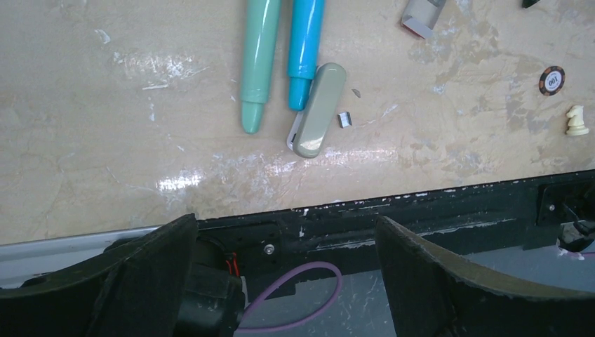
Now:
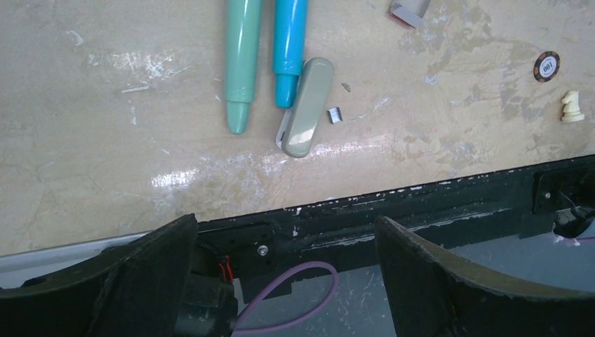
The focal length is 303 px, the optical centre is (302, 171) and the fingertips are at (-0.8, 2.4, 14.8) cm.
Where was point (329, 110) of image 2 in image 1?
[339, 114]
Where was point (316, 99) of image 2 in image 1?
[327, 102]
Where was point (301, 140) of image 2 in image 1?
[312, 142]
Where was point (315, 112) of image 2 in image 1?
[326, 115]
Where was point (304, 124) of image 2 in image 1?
[316, 126]
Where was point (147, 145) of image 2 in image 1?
[163, 141]
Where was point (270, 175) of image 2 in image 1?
[280, 175]
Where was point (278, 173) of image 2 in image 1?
[288, 173]
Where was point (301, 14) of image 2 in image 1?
[316, 21]
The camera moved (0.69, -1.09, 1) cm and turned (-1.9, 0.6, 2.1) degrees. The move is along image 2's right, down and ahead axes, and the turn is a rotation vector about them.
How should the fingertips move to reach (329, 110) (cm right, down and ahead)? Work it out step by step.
Match in image 1: (339, 114)
Lens distortion: small
Without the rotation = (339, 114) rotated by (1.9, -0.6, -2.1) degrees = (334, 102)
Disparity in y = 102 - 110 = -8 px, too small to triangulate
Depth ≈ 35.5 cm
Right of the camera = (x - centre x) * depth / focal length = (329 - 302) * 35.5 / 303 = 3.2 cm
Down from the camera = (y - centre y) * depth / focal length = (110 - 171) * 35.5 / 303 = -7.1 cm
From the fingertips = (right, down, depth) - fingertips = (3.2, -7.1, 35.5) - (-0.8, 2.4, 14.8) = (4.0, -9.5, 20.7) cm
Is that point where the fingertips would close? no
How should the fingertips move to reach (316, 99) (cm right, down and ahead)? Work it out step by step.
Match in image 1: (327, 102)
Lens distortion: small
Without the rotation = (327, 102) rotated by (1.9, -0.6, -2.1) degrees = (321, 91)
Disparity in y = 91 - 99 = -8 px, too small to triangulate
Depth ≈ 30.5 cm
Right of the camera = (x - centre x) * depth / focal length = (316 - 302) * 30.5 / 303 = 1.4 cm
Down from the camera = (y - centre y) * depth / focal length = (99 - 171) * 30.5 / 303 = -7.2 cm
From the fingertips = (right, down, depth) - fingertips = (1.4, -7.2, 30.5) - (-0.8, 2.4, 14.8) = (2.2, -9.6, 15.7) cm
Is that point where the fingertips would close? no
